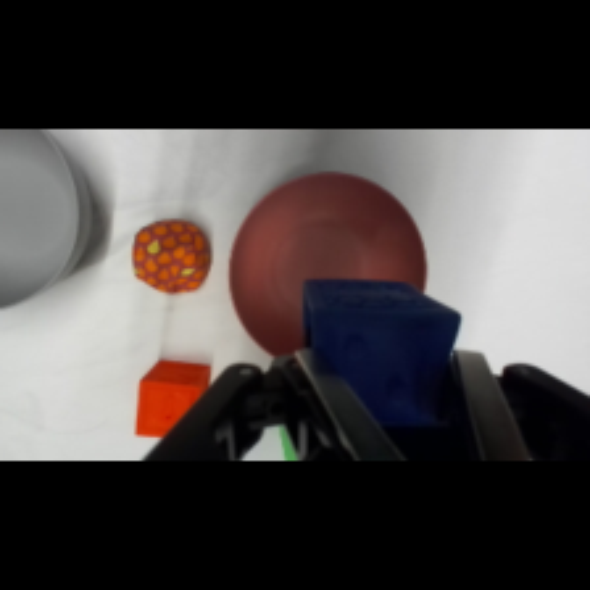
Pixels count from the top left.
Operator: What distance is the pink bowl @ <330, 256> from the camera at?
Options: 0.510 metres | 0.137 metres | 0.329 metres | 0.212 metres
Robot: 0.329 metres
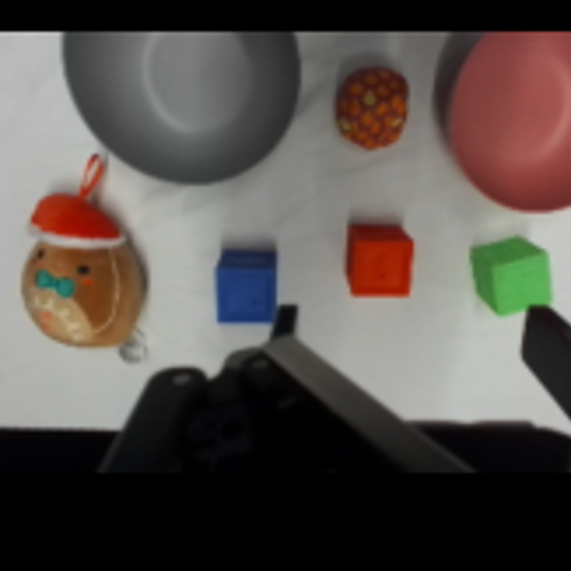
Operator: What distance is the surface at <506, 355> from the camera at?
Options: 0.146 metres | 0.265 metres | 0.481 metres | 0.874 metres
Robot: 0.481 metres
